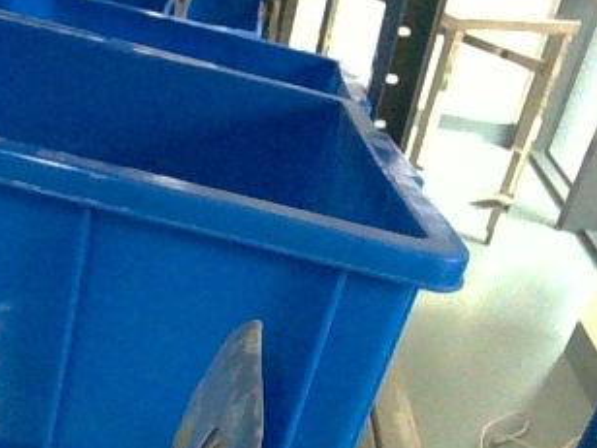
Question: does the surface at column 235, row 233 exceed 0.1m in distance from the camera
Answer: Yes.

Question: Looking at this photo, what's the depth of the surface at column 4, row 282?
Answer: Approximately 0.294m.

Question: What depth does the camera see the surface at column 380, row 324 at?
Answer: Approximately 0.311m.

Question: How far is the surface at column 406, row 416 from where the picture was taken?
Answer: Approximately 0.470m.

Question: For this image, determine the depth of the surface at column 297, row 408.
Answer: Approximately 0.321m.

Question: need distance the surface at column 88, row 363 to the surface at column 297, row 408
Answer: Approximately 0.088m.

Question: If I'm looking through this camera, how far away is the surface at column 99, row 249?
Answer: Approximately 0.292m.

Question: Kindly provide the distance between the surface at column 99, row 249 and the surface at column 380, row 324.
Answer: Approximately 0.113m.

